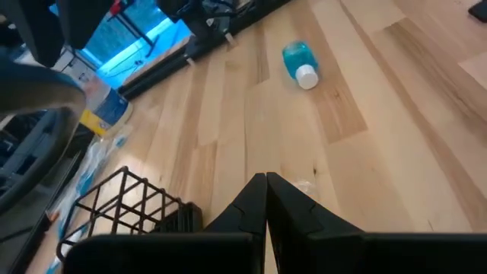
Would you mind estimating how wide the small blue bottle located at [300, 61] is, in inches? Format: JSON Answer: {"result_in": 1.5}
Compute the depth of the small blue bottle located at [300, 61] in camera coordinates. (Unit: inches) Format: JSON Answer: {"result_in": 12.2}
